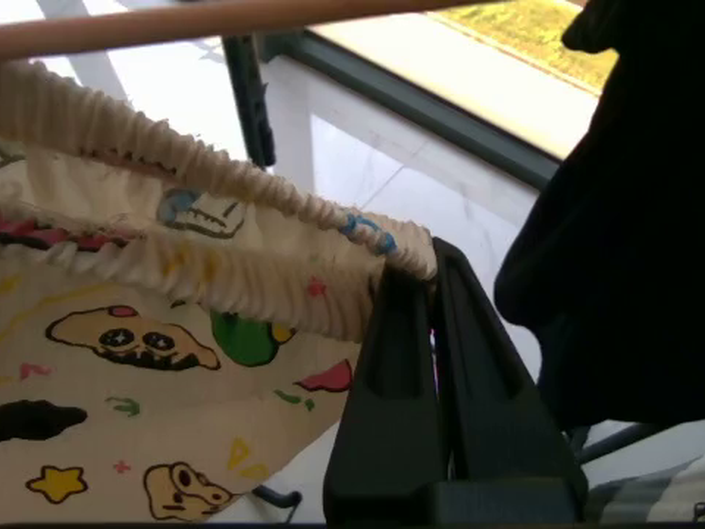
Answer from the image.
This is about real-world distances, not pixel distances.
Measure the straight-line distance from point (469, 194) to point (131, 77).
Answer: Approximately 861 mm
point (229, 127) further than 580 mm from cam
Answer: Yes
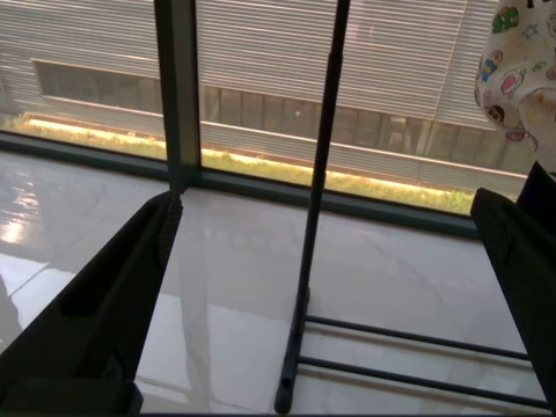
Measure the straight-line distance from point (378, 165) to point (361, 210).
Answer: Approximately 183 mm
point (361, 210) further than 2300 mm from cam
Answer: No
